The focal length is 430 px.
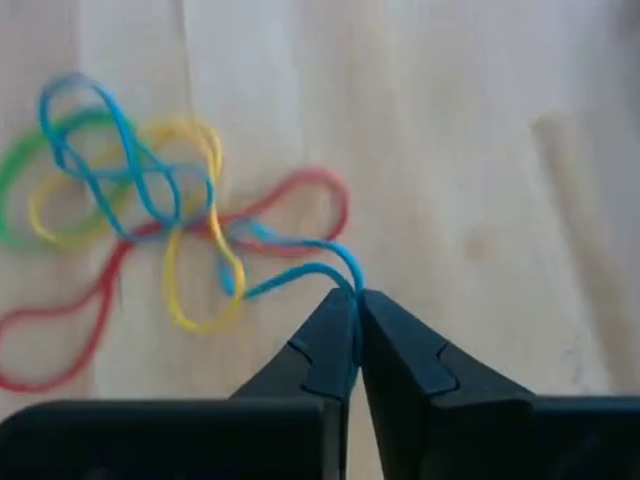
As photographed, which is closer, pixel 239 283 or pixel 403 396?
pixel 403 396

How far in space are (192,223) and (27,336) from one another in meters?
0.072

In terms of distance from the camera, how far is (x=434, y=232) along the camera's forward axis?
162 mm

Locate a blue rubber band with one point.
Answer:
(138,174)

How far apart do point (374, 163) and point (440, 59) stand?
2.13 inches

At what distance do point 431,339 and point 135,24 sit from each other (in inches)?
7.29

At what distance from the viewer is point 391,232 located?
16.3 cm

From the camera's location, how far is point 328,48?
181 millimetres

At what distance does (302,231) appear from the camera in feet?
0.537

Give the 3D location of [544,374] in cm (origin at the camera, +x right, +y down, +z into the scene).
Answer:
(7.8, 4.6, 14.9)

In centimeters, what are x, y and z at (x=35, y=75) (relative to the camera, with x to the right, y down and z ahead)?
(-12.0, -7.0, 18.3)

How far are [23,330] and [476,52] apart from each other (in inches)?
8.13

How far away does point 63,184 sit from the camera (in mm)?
171

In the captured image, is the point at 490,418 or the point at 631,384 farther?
the point at 631,384

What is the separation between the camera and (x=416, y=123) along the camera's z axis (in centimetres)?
17.2

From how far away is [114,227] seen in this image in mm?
165

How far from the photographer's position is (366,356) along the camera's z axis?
0.311 ft
